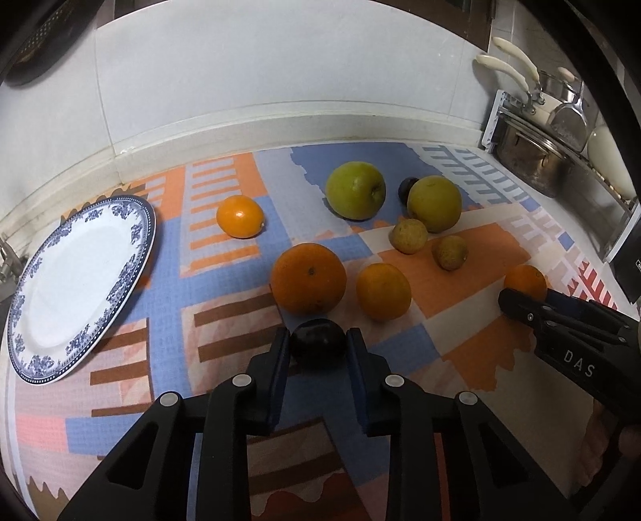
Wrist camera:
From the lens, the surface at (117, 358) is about 10.9 centimetres away.
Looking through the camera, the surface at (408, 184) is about 21.4 centimetres away.
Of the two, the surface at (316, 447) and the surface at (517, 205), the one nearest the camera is the surface at (316, 447).
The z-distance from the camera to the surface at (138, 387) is 10.0 centimetres.
